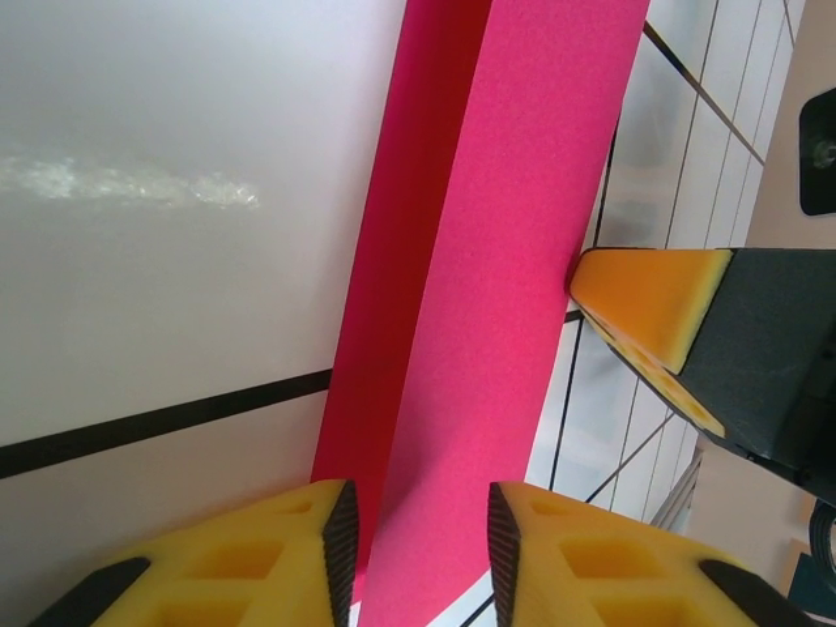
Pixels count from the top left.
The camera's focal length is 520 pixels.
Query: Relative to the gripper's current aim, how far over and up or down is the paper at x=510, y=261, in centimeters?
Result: right: 2.0 / up: 3.1
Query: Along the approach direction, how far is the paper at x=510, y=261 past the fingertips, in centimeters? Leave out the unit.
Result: 4.3
